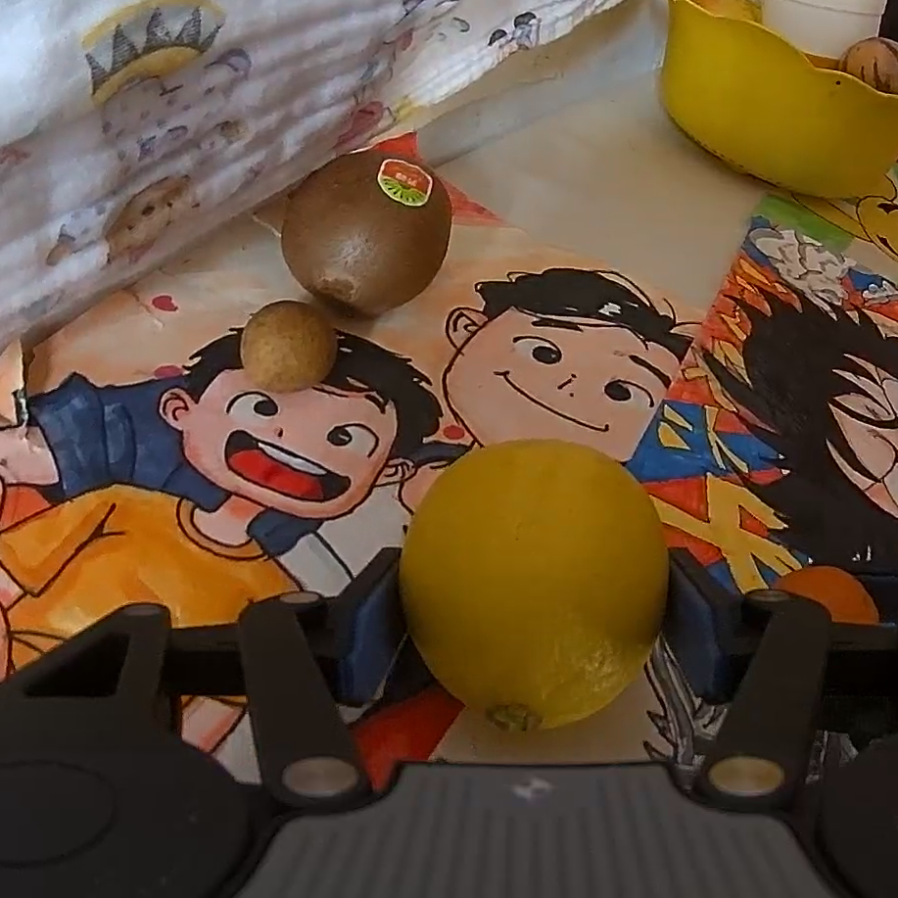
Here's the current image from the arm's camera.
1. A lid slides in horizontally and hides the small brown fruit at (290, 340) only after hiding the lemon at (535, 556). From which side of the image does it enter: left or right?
right
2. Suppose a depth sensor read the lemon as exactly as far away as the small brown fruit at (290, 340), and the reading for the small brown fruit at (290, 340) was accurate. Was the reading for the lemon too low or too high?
too high
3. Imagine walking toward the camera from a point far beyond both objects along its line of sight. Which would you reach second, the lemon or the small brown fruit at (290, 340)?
the lemon
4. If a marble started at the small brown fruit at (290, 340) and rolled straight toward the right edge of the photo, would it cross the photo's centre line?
yes
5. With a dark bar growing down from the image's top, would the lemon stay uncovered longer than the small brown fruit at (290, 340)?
yes
